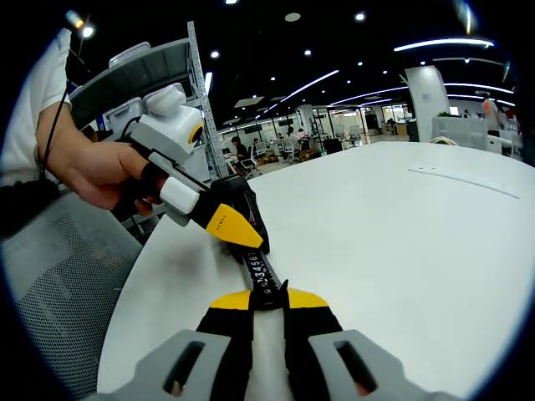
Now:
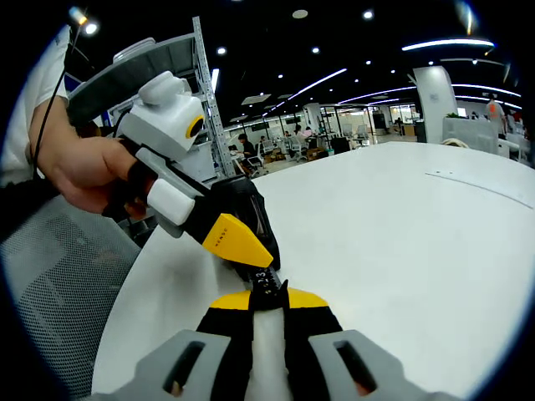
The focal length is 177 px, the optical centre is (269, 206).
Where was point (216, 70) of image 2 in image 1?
[210, 74]
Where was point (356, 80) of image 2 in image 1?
[348, 81]
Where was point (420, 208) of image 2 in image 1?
[403, 200]
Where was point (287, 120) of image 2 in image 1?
[279, 122]
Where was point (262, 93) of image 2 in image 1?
[254, 96]
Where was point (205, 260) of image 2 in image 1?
[208, 251]
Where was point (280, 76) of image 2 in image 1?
[273, 78]
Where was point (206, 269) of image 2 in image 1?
[211, 259]
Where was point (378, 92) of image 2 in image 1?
[370, 92]
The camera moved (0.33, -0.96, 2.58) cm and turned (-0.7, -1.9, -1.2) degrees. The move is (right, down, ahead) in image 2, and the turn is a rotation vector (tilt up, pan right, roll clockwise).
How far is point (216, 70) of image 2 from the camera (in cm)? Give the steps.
Same point in image 1: (210, 74)
Lens distortion: too large to triangulate
Depth by eye ≈ 251.0 cm
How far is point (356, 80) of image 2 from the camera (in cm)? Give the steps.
Same point in image 1: (348, 81)
Lens distortion: too large to triangulate
Depth by eye ≈ 408.0 cm
